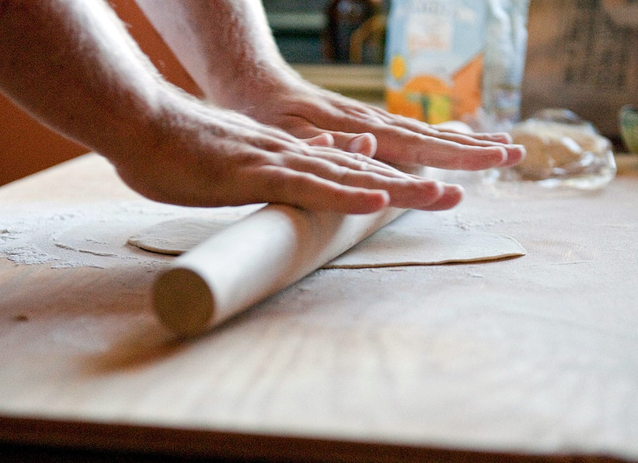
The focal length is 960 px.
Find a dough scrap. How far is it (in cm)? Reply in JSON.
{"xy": [361, 253], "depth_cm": 61.4}
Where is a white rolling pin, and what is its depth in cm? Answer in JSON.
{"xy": [255, 262], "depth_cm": 49.5}
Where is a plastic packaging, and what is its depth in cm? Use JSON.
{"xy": [562, 152], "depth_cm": 86.4}
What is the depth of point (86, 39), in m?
0.553
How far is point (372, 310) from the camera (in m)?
0.521
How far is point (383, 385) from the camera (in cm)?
44.6
